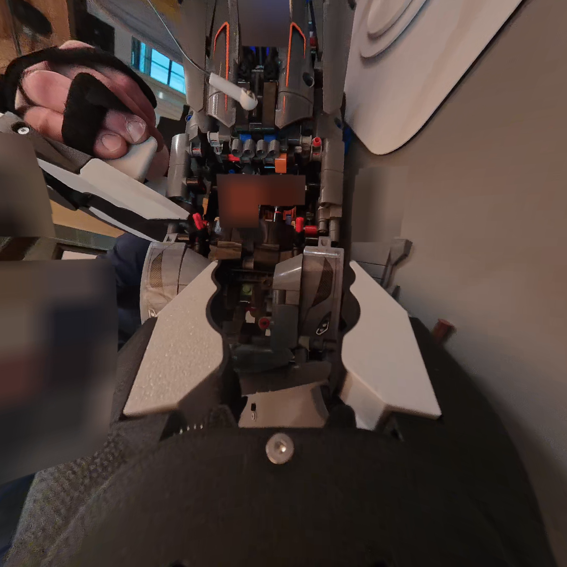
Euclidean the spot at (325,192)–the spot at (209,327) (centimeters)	11.3
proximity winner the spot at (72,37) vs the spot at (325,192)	spot at (325,192)
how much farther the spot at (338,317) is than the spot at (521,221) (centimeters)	3.8
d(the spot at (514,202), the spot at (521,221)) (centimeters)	0.9
